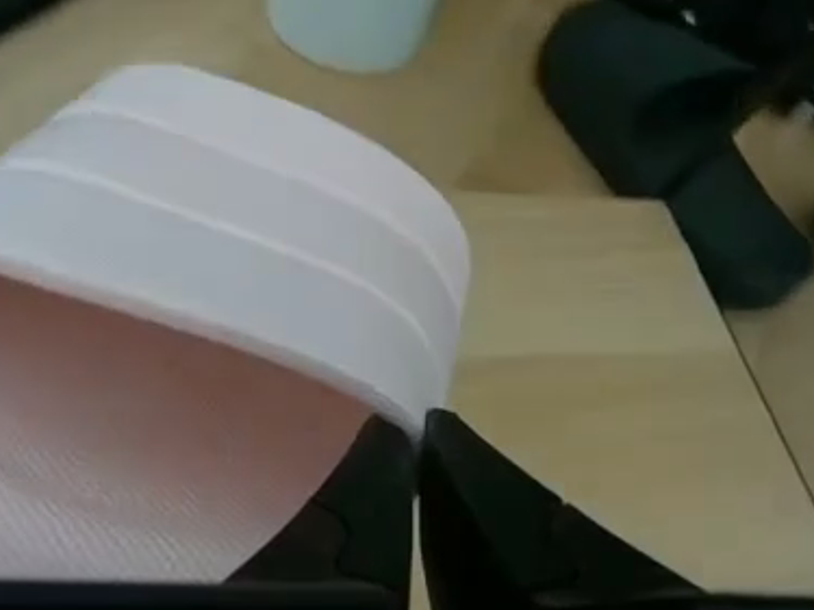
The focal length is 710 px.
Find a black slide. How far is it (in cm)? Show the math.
Location: (641, 87)
Opposite edges: (571, 11), (813, 269)
Apparent size = sqrt((813 - 571)**2 + (269 - 11)**2) = 354 px
Real size ~ 21.3 cm
Depth = focal length * real size / apparent size = 710 * 21.3 / 354 = 42.7 cm
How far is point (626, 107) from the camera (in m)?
0.41
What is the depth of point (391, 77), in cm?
43.9
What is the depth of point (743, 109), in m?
0.42
